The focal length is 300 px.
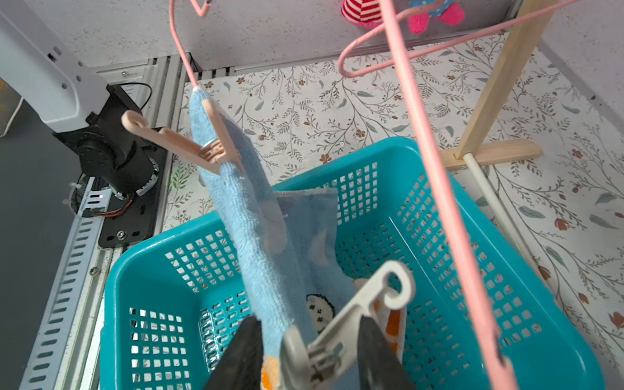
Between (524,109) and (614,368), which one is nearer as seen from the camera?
(614,368)

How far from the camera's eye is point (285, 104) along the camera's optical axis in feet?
1.798

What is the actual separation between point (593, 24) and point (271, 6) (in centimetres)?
59.0

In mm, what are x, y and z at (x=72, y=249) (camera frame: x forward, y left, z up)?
(430, 336, -69)

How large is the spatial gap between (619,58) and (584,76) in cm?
6.2

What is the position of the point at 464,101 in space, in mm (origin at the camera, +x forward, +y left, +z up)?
(524, -268, 156)

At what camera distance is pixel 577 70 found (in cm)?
55.9

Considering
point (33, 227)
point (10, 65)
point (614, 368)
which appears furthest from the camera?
point (33, 227)

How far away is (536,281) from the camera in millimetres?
269

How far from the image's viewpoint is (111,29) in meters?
0.580

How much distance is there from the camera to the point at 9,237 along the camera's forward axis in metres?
0.444

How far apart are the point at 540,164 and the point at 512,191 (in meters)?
0.069

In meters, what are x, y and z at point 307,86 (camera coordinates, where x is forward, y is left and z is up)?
(0.567, 0.010, 0.195)

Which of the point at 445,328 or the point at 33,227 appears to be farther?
the point at 33,227

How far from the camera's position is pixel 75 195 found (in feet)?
1.556

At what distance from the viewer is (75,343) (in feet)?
1.214

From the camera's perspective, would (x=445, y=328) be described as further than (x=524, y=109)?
No

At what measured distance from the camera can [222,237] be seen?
334 millimetres

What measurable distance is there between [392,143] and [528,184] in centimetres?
23.4

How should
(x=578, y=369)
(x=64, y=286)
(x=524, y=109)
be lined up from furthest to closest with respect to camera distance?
(x=524, y=109), (x=64, y=286), (x=578, y=369)

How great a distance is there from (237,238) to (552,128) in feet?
1.790

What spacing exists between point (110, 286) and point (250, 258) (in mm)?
217

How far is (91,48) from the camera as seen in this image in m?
0.606
